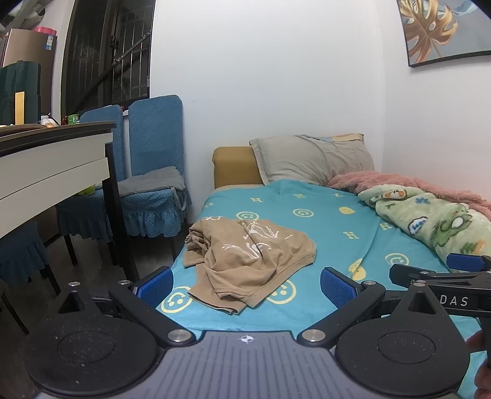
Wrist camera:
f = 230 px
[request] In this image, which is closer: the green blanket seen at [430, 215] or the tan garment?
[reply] The tan garment.
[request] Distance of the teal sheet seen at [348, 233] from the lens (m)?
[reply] Approx. 0.665 m.
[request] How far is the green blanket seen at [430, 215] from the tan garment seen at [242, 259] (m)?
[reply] Approx. 0.628 m.
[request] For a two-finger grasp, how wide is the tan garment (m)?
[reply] Approx. 0.269 m.
